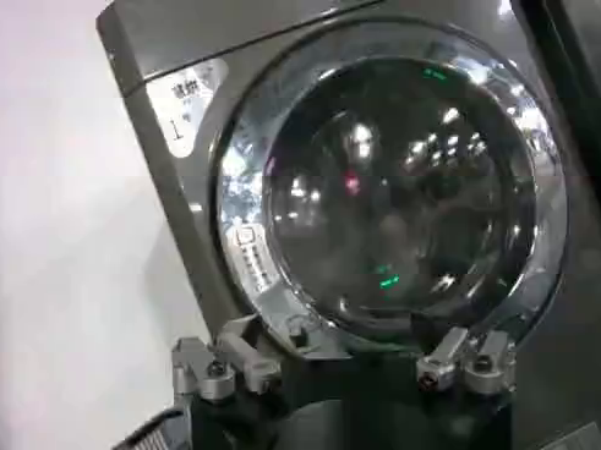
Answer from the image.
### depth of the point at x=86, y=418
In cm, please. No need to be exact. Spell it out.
one hundred fifty-five centimetres

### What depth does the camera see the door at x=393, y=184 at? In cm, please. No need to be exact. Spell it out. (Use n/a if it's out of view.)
seventy-one centimetres

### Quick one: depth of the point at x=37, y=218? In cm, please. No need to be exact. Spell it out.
one hundred fifty-nine centimetres

